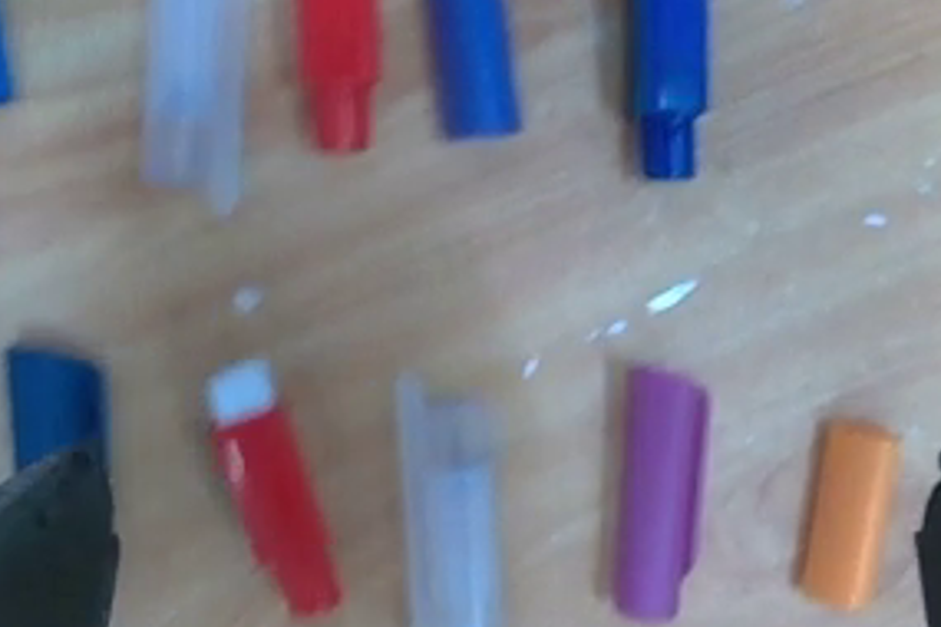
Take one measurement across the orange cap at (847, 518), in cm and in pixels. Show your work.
Physical size: about 3.1 cm
Edges: (832, 604), (865, 425)
Size in pixels = sqrt((865 - 832)^2 + (604 - 425)^2) = 182 px
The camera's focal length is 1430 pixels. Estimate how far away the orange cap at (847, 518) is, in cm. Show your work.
Depth = focal length * physical size / size in pixels = 1430 * 3.1 / 182 = 24.4 cm
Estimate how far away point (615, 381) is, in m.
0.241
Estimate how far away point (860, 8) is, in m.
0.244
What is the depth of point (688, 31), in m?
0.226
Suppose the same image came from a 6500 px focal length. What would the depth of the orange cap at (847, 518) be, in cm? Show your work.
Depth = focal length * physical size / size in pixels = 6500 * 3.1 / 182 = 110.7 cm
